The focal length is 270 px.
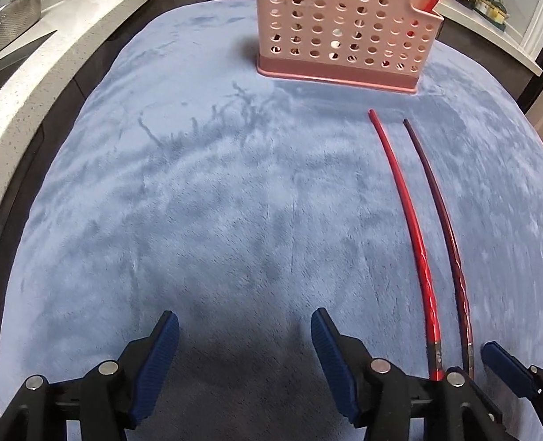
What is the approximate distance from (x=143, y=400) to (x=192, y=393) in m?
0.08

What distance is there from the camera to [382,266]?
16.7 centimetres

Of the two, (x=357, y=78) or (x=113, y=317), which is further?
(x=357, y=78)

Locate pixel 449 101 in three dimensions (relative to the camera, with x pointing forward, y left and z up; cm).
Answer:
(25.9, -22.2, 15.0)

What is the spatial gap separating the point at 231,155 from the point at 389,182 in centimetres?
12.2

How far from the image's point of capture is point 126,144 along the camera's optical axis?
0.666ft

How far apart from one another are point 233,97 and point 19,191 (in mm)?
241

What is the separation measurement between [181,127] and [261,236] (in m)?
0.12

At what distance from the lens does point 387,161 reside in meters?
0.21

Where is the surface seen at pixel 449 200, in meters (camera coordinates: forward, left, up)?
(0.194, -0.150, 0.020)

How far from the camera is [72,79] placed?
259 mm

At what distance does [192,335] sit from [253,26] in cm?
39.4

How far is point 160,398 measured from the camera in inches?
4.78

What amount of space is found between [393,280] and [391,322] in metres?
0.03

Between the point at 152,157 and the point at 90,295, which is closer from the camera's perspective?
the point at 90,295

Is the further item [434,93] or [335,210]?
[434,93]

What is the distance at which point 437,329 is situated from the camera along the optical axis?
0.14 meters

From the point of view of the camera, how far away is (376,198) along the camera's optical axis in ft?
0.62

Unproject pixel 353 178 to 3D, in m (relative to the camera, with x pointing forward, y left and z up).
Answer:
(0.196, -0.062, 0.032)

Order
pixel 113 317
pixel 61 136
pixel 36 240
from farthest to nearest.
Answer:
pixel 61 136 > pixel 36 240 > pixel 113 317

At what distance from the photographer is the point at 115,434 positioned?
0.136 feet

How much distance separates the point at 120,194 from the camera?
0.584 feet

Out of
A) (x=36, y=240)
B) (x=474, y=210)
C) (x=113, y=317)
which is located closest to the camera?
(x=113, y=317)
